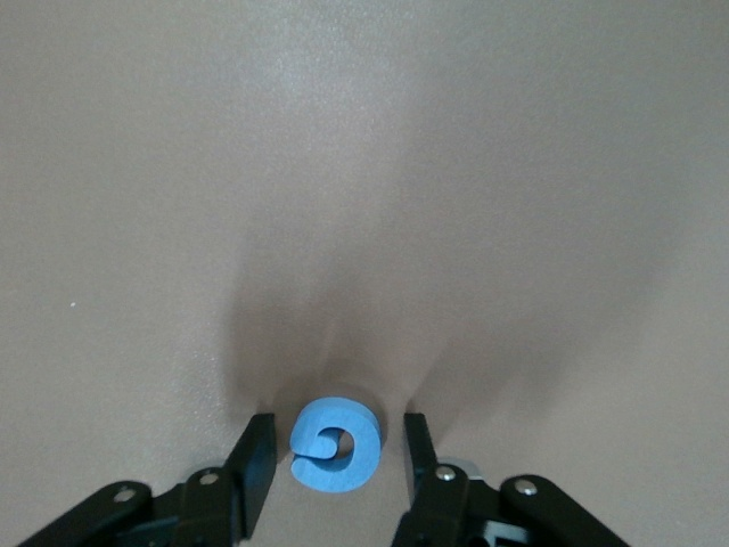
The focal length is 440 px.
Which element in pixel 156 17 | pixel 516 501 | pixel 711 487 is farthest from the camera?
pixel 711 487

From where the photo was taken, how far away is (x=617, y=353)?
15.5 centimetres

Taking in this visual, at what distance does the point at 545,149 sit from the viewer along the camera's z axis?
14.7 centimetres

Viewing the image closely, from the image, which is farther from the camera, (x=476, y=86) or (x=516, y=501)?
(x=476, y=86)

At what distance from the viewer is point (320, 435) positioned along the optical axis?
14.6 centimetres

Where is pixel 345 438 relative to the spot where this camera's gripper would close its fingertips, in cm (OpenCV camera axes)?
(0.3, -0.3, -1.0)

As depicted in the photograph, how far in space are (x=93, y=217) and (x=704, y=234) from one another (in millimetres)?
208

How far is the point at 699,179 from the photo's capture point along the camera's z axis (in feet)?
0.487

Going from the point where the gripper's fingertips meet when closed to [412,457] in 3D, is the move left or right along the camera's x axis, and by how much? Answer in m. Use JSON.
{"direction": "right", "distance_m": 0.024}

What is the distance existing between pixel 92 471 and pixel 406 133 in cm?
16.2

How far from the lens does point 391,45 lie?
0.142 metres

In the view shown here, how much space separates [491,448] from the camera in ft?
0.518

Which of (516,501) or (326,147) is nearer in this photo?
(516,501)

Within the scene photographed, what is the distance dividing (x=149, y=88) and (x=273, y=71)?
4.1cm

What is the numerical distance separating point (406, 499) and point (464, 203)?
0.354 feet

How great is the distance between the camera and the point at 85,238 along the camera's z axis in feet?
0.485

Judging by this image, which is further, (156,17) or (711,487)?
(711,487)

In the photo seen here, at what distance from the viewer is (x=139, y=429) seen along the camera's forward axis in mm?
156

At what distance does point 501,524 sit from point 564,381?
0.229 feet

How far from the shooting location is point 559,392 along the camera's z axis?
156mm

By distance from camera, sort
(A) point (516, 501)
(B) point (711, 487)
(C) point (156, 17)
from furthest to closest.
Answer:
(B) point (711, 487) → (C) point (156, 17) → (A) point (516, 501)

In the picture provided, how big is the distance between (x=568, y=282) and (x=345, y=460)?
0.098 m

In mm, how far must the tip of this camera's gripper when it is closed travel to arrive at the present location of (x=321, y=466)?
18

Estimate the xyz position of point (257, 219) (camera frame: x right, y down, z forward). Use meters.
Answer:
(-0.037, -0.019, 0.148)

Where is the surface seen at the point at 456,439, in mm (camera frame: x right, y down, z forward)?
(32, 59, 157)

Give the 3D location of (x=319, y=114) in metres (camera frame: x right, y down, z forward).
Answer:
(-0.016, -0.053, 0.144)

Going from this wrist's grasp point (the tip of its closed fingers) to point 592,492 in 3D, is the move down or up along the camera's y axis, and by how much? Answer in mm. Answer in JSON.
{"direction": "down", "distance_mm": 20}
